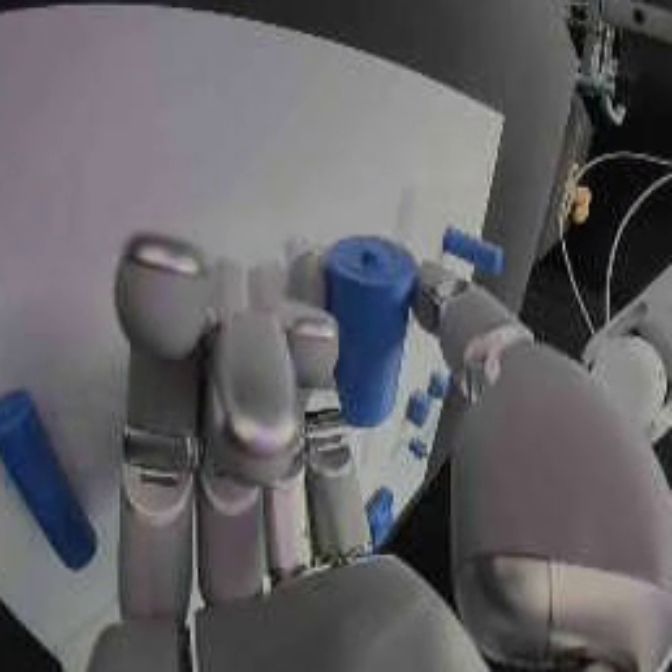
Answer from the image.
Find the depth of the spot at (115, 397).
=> Around 10.5 centimeters
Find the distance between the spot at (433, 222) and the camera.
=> Around 22.8 centimeters
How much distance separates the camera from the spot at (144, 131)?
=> Around 8.8 centimeters
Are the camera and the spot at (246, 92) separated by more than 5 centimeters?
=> Yes
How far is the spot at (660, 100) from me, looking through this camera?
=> Around 67.4 centimeters
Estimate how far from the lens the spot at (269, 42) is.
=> Around 10.6 centimeters
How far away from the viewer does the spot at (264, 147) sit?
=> Around 12.0 centimeters
